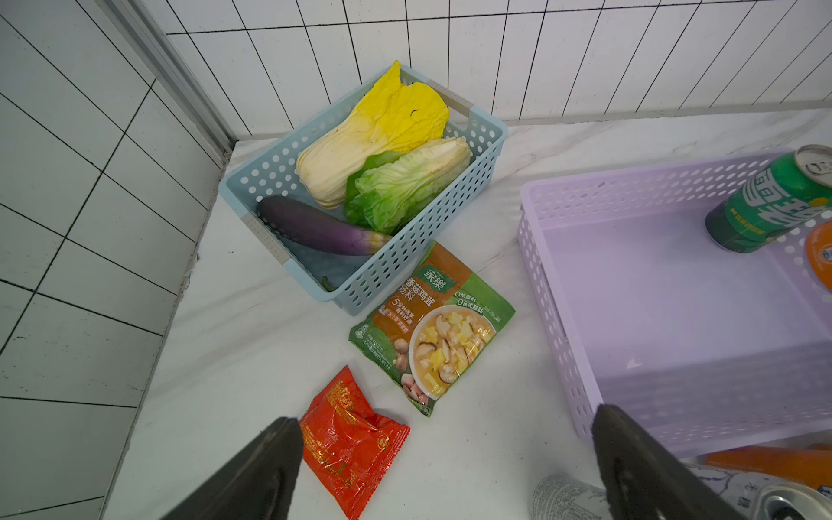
the red packet at pixel 353,441 offset from fingertips (inches; use signs: + is right and down and forward): (-2.8, +7.0, +4.3)
the lilac basket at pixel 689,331 offset from gripper (L/R) (inches; count right as positive): +11.4
distance from fingertips to the green snack packet at pixel 429,331 (inches): 9.1
